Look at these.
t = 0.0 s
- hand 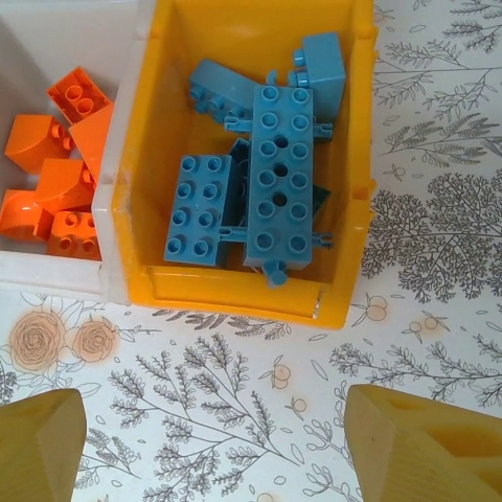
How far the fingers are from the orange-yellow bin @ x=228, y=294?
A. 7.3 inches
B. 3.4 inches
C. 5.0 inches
C
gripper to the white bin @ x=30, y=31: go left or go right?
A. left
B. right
A
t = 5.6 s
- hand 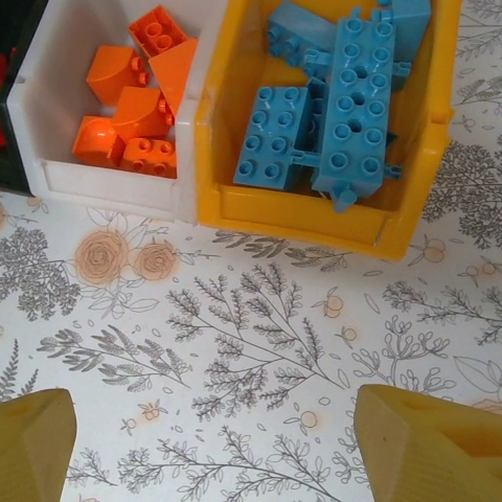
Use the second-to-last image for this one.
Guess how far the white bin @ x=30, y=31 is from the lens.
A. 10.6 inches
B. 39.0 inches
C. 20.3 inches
A
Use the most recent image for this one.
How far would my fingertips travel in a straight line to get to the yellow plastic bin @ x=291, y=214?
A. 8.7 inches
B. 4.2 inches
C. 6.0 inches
C
